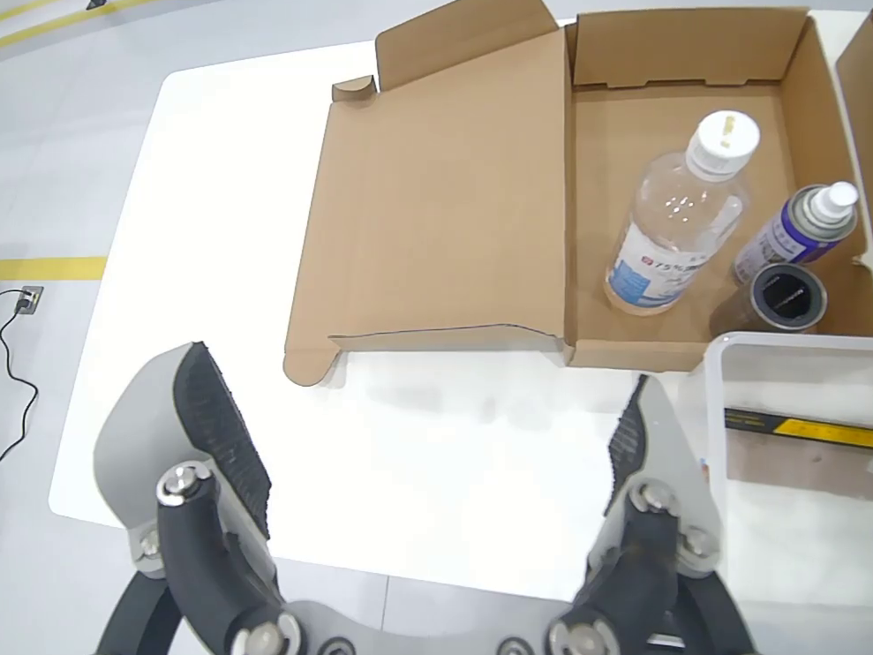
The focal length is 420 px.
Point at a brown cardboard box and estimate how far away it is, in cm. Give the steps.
Location: (681, 51)
Edges: (316, 185), (850, 163)
Apparent size = √((850 - 316)² + (185 - 163)²) = 534 px
True size ≈ 48.9 cm
Depth = focal length · true size / apparent size = 420 · 48.9 / 534 = 38.5 cm
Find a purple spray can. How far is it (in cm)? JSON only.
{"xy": [792, 231], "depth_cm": 28.0}
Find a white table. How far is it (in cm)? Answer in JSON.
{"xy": [214, 156], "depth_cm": 51.7}
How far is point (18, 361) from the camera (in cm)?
150.6
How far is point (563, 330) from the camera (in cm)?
31.3
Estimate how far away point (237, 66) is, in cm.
54.8
